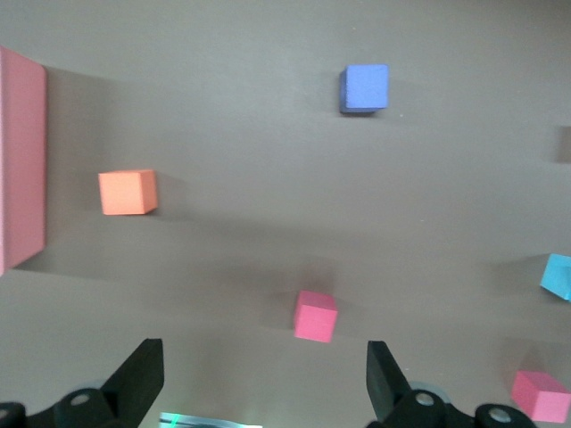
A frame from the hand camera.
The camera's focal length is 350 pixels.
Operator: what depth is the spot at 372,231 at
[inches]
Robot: 23.2
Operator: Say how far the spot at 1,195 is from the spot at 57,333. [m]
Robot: 0.286
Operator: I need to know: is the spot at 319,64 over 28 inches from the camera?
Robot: No
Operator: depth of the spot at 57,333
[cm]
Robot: 61.6
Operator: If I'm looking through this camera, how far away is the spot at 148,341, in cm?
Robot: 18.4
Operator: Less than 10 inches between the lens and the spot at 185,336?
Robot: No
